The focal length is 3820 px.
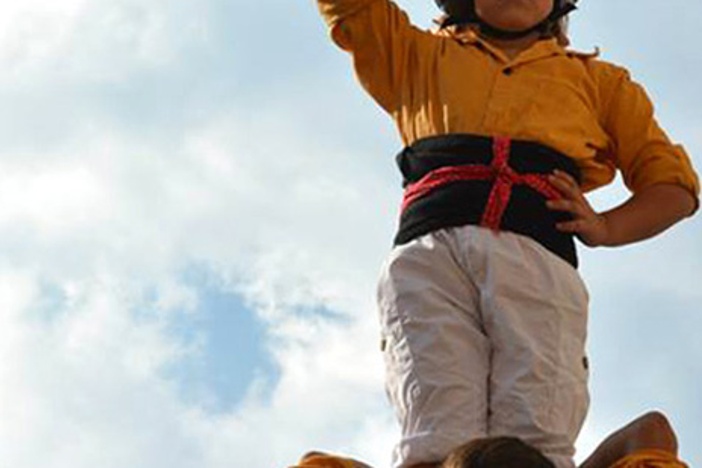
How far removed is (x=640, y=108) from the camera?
1353 centimetres

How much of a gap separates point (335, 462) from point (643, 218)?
1750 millimetres

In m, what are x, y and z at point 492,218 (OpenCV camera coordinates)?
(0.47, -0.05, 12.84)

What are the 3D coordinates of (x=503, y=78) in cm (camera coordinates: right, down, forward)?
(53, -54, 1324)

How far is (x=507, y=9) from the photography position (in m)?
13.4

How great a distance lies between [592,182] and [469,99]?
603 mm

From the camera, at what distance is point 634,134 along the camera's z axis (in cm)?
1346

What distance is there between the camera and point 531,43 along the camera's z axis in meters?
13.5

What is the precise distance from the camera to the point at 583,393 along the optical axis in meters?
12.8

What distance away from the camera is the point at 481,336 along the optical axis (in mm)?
12663

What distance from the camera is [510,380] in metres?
12.6

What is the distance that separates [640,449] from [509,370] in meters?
0.56

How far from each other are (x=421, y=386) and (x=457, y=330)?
24 cm

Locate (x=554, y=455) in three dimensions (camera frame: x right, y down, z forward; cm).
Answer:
(67, 72, 1252)

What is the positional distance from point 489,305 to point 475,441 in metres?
0.61

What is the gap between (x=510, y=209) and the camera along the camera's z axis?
12882 millimetres

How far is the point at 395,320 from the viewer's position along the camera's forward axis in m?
12.7

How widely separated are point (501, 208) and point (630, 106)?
88 cm
